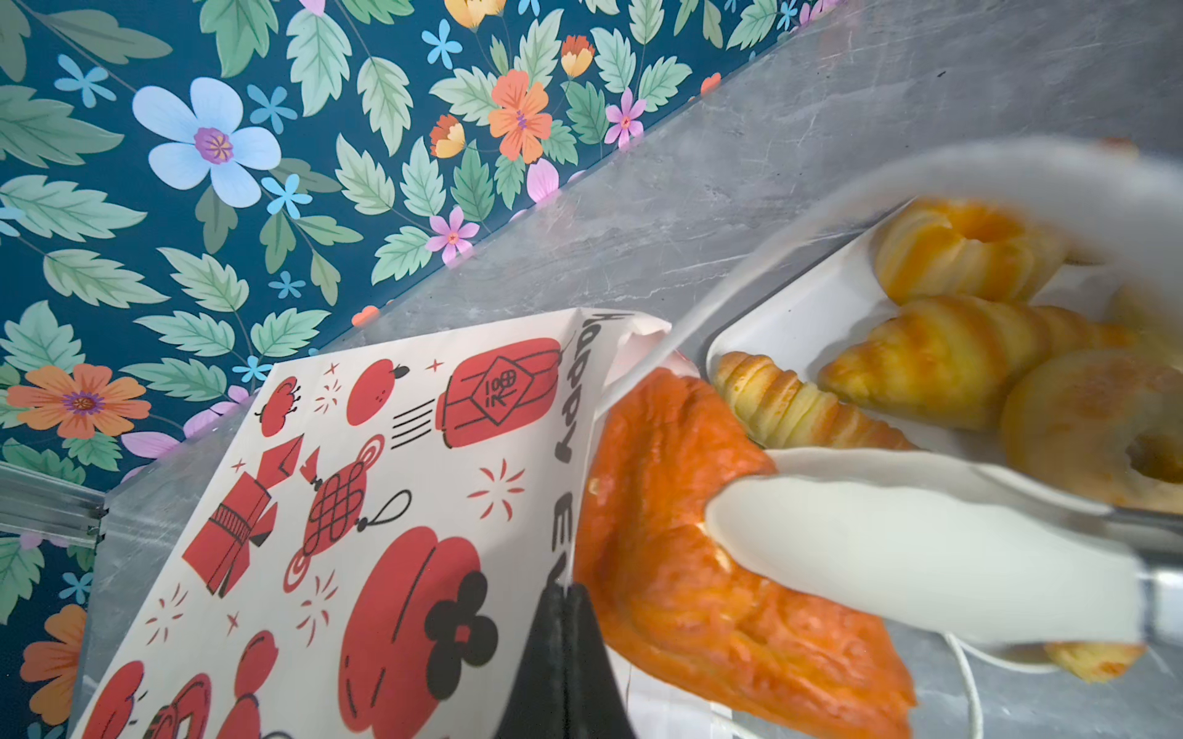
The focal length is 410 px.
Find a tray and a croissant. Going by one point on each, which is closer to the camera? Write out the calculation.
Tray: at (827, 309), depth: about 30.2 cm
Croissant: at (938, 363), depth: about 22.1 cm
Depths: 22.1 < 30.2
Closer to the camera: croissant
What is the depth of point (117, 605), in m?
0.34
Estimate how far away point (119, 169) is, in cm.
31.0
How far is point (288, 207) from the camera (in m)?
0.38
